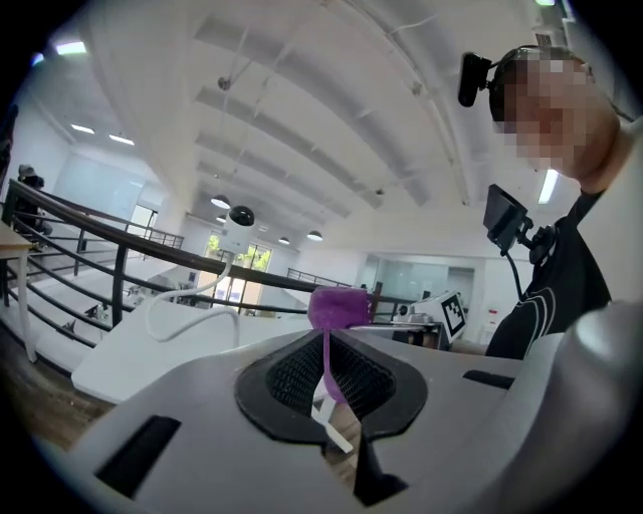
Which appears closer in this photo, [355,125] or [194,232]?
[355,125]

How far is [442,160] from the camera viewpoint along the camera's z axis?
2231mm

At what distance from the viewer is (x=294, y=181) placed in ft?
15.72

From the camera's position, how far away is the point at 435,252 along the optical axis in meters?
3.43

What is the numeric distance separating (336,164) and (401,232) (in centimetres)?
279.0

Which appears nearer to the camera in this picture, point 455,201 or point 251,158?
point 455,201

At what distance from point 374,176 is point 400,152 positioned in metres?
1.13

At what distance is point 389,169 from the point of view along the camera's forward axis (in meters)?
2.89

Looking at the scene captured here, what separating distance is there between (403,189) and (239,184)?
5646mm

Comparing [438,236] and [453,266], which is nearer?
[438,236]

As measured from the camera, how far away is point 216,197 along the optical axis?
11.153ft

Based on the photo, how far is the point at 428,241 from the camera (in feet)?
12.00

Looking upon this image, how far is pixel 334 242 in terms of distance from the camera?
6.68m

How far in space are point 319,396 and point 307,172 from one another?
16.021 feet

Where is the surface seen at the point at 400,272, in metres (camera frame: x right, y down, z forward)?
(3.107, 0.740, 5.898)

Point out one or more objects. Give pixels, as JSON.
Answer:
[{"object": "cloth", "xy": [338, 306]}]

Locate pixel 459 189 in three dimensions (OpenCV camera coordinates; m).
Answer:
(2.854, -1.399, 2.452)

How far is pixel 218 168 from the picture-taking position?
4.36 metres
